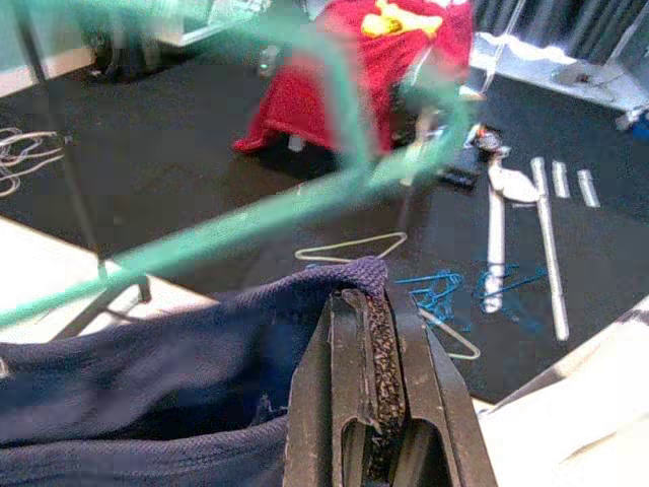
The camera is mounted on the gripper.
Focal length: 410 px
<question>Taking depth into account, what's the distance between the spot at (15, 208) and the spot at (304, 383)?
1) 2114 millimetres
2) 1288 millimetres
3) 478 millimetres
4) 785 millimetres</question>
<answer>2)</answer>
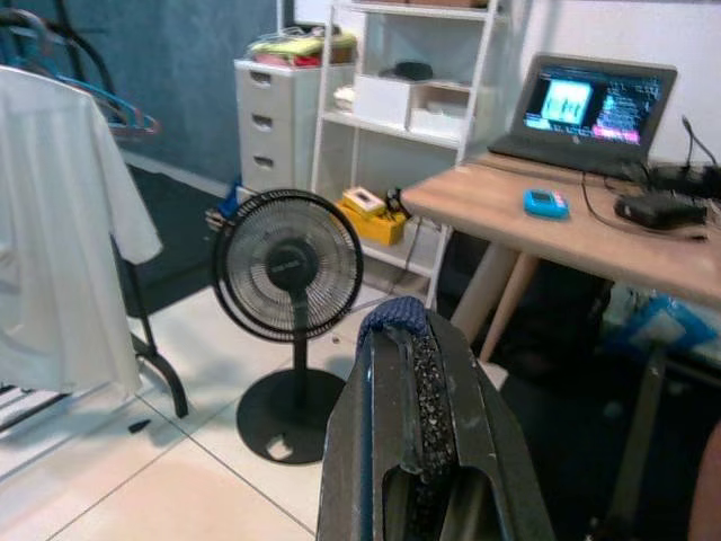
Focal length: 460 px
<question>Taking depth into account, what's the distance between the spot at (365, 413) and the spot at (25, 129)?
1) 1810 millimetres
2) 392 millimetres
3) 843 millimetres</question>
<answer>3)</answer>
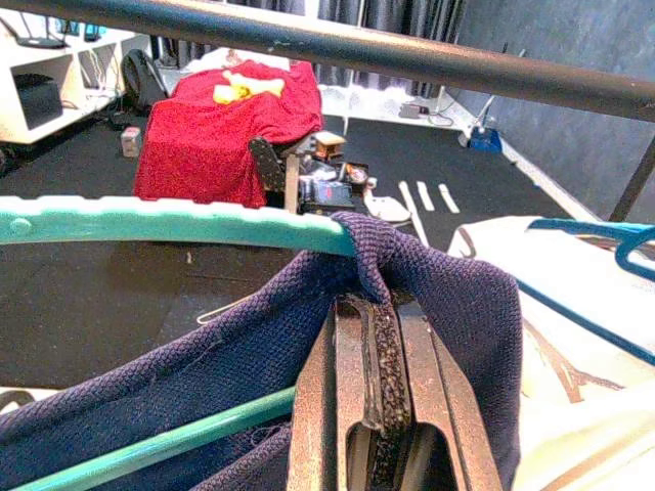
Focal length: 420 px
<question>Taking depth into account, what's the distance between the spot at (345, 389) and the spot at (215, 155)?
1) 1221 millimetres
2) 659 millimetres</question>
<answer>1)</answer>
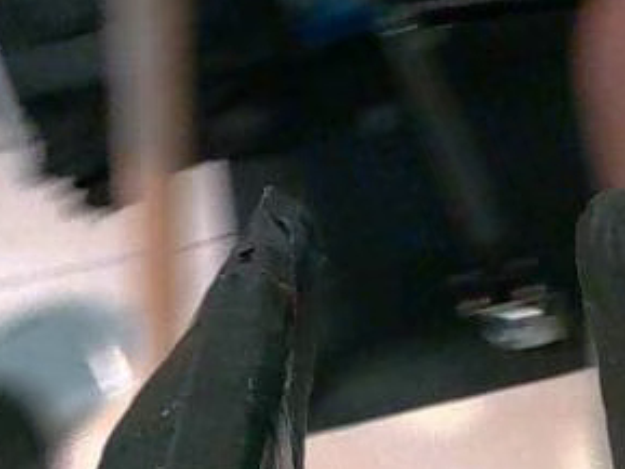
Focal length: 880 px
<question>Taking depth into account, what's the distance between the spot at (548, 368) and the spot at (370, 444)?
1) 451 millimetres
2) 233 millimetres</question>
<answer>2)</answer>
